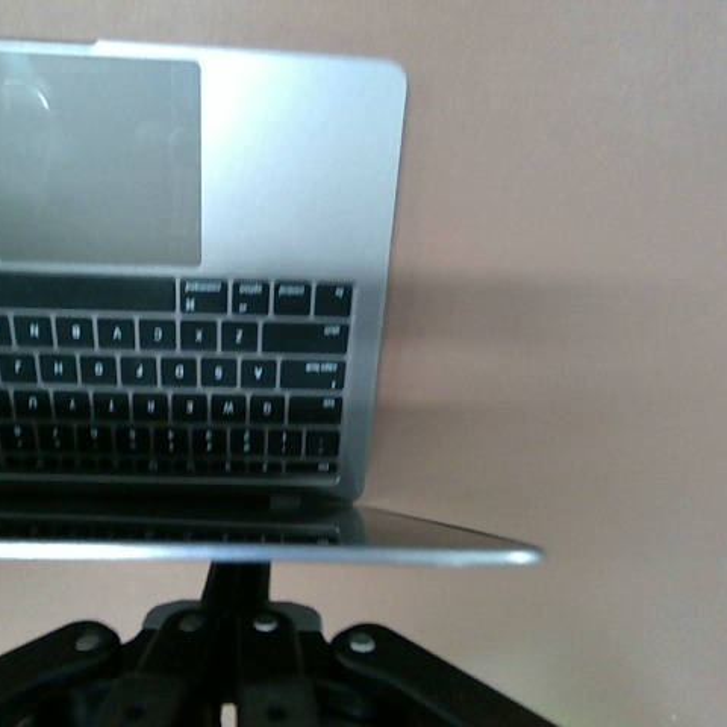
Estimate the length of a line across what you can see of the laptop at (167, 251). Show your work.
Real size ~ 19.6 cm
Endpoints: (164, 556), (170, 45)
Size in the image = sqrt((170 - 164)**2 + (556 - 45)**2) = 511 px
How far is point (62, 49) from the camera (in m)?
0.23
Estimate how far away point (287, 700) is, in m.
0.09
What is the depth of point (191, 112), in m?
0.24
